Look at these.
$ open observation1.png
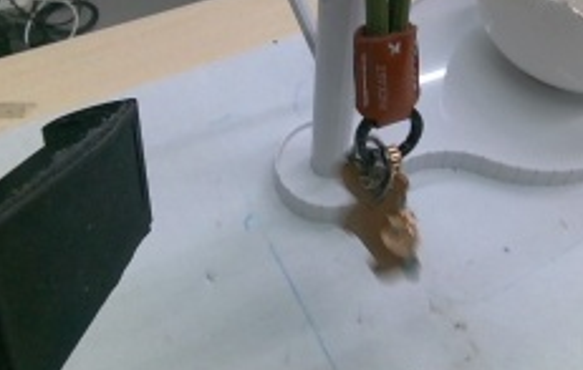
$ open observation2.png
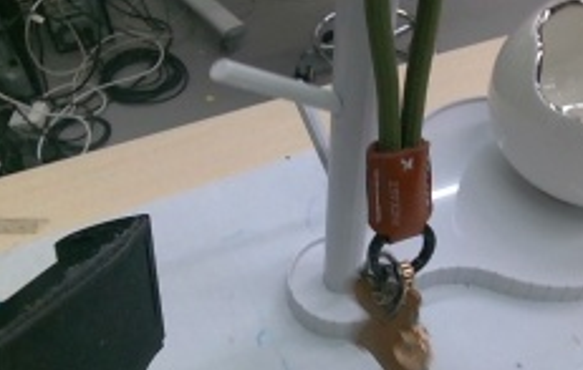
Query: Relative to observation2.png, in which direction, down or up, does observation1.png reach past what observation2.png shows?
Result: down
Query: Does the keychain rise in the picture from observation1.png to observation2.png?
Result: no
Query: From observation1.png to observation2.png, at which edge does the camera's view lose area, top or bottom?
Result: bottom
